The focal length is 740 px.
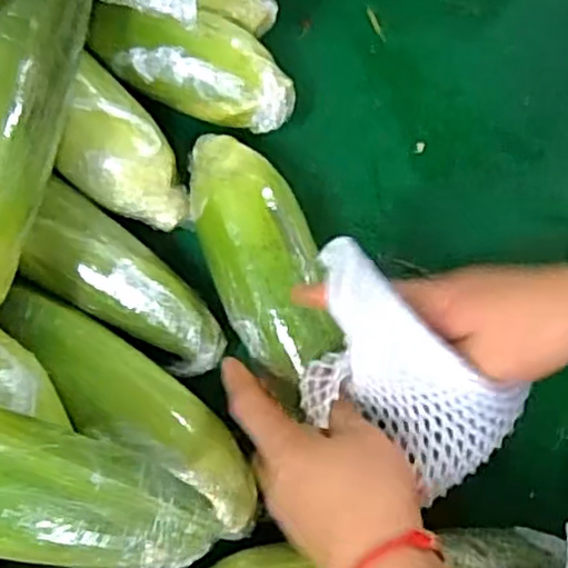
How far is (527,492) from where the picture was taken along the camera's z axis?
1.466 feet

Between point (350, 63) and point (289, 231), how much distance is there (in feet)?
0.505

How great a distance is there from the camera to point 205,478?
0.397 metres

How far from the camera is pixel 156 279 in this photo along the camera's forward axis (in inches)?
17.06

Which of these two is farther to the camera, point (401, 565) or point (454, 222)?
point (454, 222)

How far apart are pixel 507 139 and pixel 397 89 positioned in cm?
8.2

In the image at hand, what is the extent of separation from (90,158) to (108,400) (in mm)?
142

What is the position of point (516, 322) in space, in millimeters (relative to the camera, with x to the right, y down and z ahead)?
(114, 19, 362)

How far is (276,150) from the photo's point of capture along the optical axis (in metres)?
0.490

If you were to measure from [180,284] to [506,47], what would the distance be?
0.283 metres

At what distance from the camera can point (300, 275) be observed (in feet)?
1.348

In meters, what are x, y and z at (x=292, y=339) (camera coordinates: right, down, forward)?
(0.005, 0.031, 0.407)

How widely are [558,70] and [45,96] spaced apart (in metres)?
0.350

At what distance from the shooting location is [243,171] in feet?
1.443

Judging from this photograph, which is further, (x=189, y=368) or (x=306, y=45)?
(x=306, y=45)

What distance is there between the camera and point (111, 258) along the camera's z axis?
1.408 ft

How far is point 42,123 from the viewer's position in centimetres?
36.8

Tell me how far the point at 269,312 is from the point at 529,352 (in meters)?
0.139

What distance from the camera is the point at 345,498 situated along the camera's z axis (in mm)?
323

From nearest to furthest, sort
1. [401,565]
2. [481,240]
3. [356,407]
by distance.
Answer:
[401,565] < [356,407] < [481,240]

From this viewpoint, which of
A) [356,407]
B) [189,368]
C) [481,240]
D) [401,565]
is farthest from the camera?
[481,240]

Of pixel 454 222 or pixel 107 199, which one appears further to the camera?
pixel 454 222

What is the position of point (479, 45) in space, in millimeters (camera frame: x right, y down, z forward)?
(135, -165, 519)
